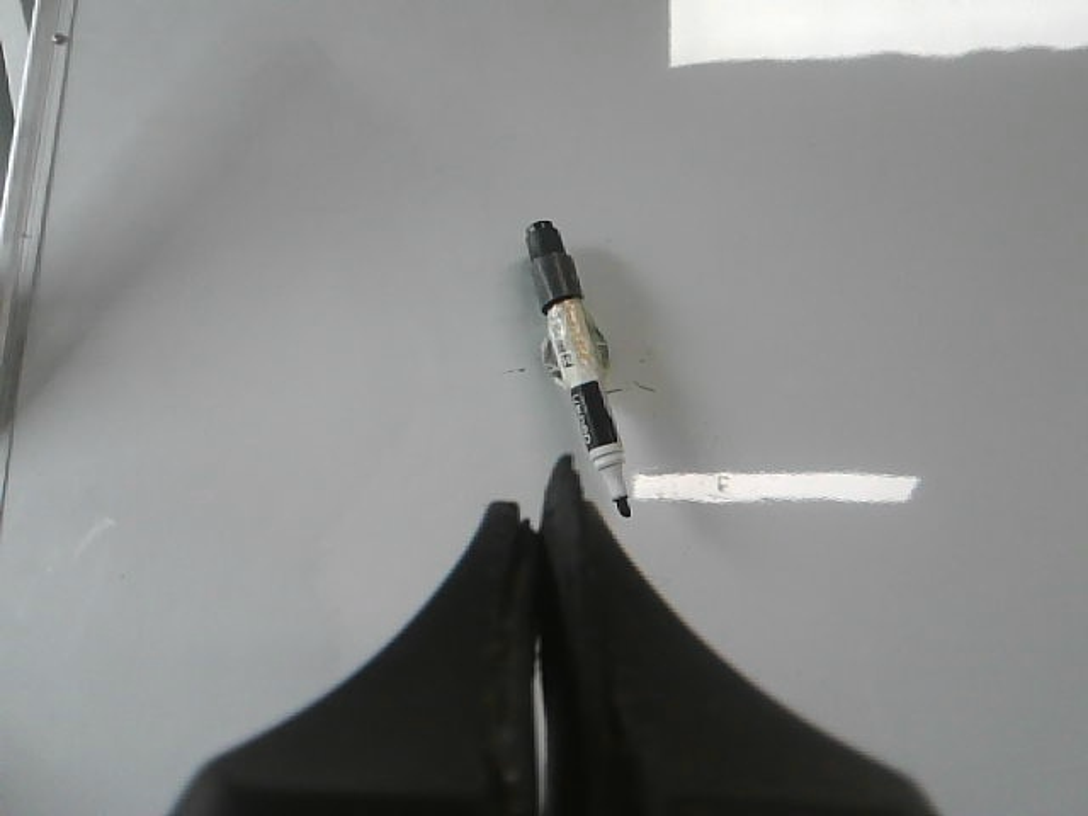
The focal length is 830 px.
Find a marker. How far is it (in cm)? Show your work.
Location: (572, 332)
Endpoints: (539, 221), (627, 516)
Span in the image = sqrt((627 - 539)**2 + (516 - 221)**2) = 308 px
True span ~ 13.6 cm
Depth = focal length * true span / span in the image = 830 * 13.6 / 308 = 36.6 cm
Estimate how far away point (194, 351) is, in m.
0.391
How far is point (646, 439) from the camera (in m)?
0.377
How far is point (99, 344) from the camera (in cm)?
39.3
